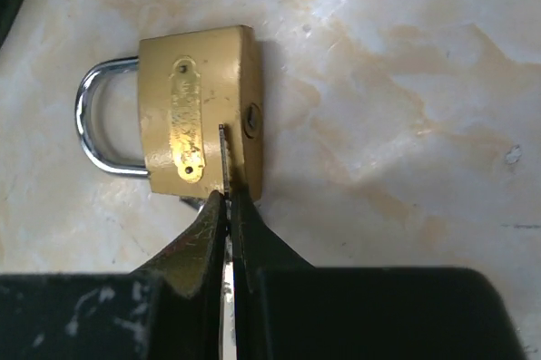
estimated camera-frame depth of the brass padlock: 148 millimeters
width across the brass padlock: 63 millimeters
